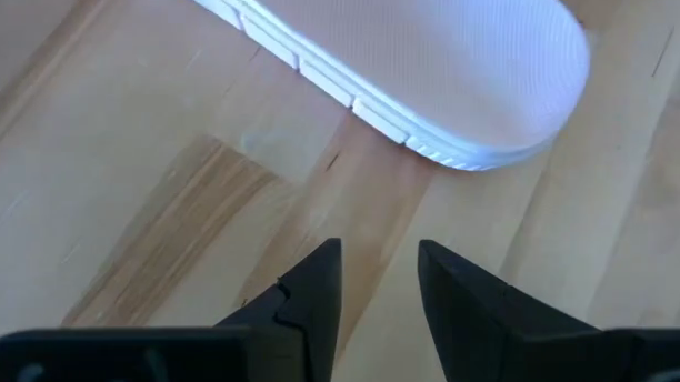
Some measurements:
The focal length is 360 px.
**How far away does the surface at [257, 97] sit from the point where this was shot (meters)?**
0.147m

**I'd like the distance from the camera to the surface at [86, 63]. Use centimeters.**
13.5cm

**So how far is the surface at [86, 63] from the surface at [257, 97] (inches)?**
2.5in

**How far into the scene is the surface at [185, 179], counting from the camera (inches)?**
5.4in

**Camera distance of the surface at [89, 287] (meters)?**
0.125m

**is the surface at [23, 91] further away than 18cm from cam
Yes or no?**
no

